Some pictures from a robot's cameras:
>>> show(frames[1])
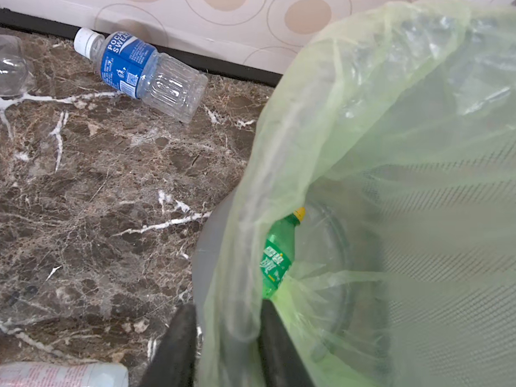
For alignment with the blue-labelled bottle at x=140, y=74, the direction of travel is left.
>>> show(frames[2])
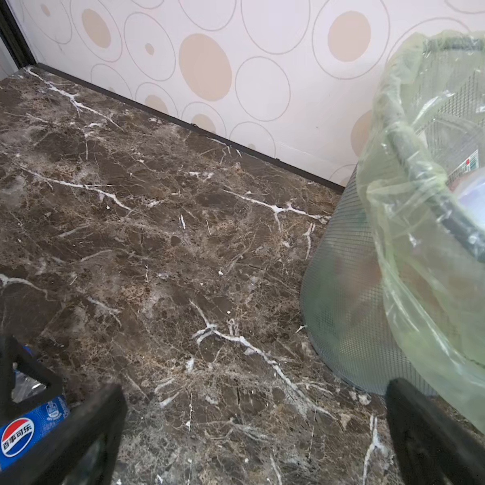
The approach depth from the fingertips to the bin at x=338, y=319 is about 159 mm.
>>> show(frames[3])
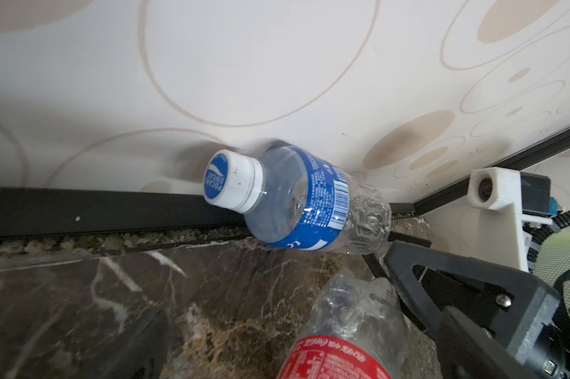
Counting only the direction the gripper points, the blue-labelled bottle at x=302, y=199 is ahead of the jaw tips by 74 mm.
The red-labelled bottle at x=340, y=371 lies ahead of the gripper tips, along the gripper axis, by 9 mm.
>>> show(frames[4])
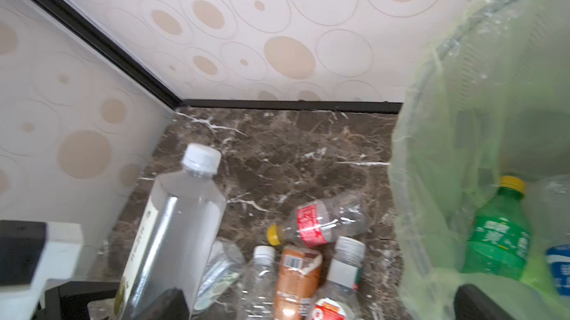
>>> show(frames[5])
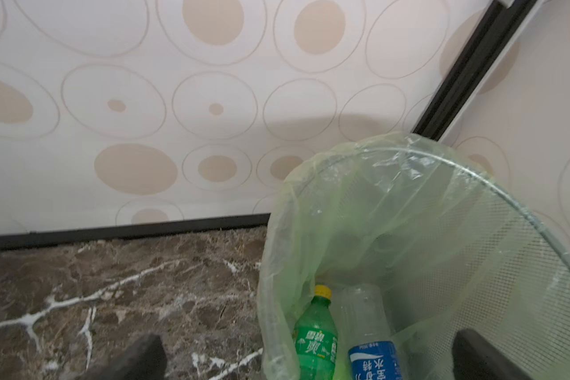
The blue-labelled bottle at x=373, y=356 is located 360 mm from the end effector's fingertips.
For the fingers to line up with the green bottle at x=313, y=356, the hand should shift 10 mm to the right.
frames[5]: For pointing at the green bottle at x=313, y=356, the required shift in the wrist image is down.
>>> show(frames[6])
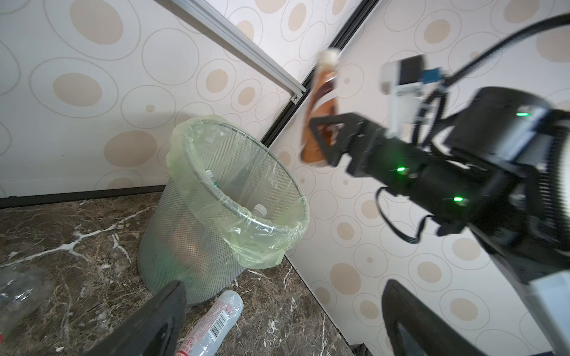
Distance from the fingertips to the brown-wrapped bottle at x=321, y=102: 260 mm.
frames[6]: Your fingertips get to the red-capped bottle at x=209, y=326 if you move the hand 130 mm to the left, 299 mm down and 150 mm forward.
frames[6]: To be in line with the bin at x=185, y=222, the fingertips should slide 145 mm to the left.
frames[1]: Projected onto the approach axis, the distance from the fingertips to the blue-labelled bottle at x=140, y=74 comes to 270 mm.
